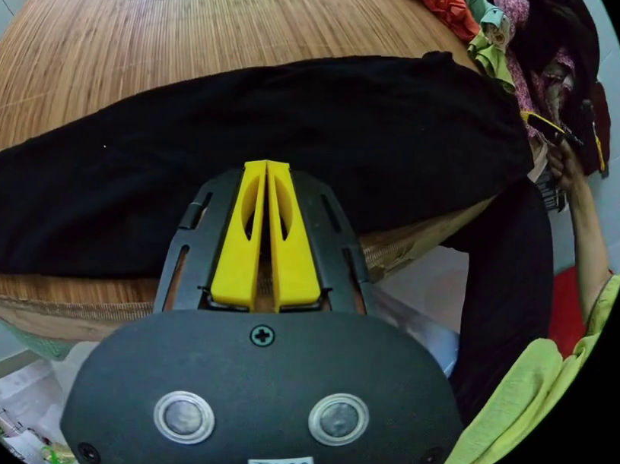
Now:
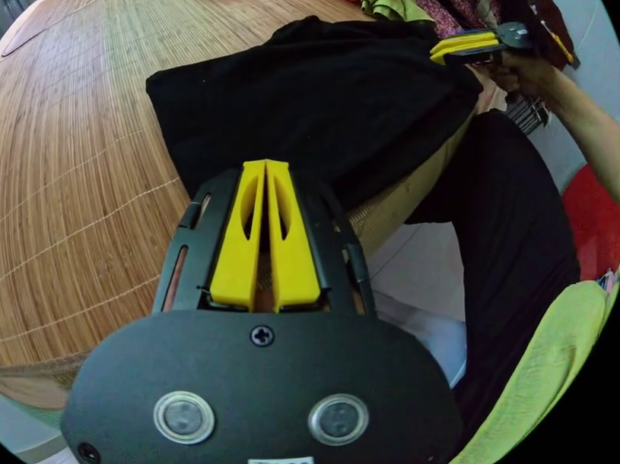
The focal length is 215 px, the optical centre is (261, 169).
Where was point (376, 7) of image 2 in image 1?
[478, 55]
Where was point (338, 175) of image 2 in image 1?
[453, 183]
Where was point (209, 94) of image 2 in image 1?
[387, 85]
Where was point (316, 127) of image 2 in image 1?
[446, 144]
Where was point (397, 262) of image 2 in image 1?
[401, 270]
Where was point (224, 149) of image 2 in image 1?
[398, 136]
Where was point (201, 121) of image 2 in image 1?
[383, 105]
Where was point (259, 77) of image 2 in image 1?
[417, 88]
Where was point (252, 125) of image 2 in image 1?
[414, 125]
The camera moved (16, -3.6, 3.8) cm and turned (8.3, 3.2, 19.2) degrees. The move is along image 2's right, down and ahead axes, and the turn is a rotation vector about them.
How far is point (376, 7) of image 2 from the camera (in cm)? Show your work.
Same point in image 1: (478, 55)
Lens distortion: too large to triangulate
Estimated depth ≈ 37.0 cm
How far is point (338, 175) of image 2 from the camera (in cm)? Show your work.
Same point in image 1: (453, 183)
Lens distortion: too large to triangulate
Estimated depth ≈ 18.2 cm
